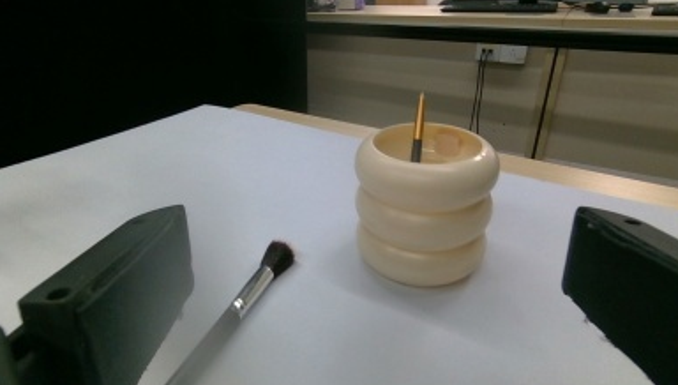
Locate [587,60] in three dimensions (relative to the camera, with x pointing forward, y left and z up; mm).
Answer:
(1279, -839, 445)

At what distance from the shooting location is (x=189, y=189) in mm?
434

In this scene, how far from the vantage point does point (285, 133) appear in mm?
583

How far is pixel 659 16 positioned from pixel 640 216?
126.3 centimetres

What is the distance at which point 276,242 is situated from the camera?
0.311 m

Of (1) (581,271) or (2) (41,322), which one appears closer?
(2) (41,322)

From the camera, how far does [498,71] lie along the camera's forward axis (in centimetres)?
142.5

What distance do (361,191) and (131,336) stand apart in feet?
0.757

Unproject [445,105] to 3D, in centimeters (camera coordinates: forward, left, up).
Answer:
(159.2, -44.6, 36.5)

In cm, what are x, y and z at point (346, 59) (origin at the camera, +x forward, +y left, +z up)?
(177.3, -3.7, 61.8)

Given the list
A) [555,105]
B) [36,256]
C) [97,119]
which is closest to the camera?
[36,256]

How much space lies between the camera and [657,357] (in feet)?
0.217

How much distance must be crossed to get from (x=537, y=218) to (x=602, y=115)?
4.062 feet

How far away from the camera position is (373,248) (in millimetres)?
290

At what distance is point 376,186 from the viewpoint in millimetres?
260

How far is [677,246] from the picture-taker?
66 millimetres

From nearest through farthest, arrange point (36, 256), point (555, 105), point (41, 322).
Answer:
point (41, 322) < point (36, 256) < point (555, 105)

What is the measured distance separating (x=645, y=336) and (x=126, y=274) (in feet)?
0.297

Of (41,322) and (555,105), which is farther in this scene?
(555,105)

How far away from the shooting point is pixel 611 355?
0.750 feet

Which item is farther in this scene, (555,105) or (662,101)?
(555,105)

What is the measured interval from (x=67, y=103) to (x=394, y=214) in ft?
3.795

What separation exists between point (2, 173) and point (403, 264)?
52.6 cm
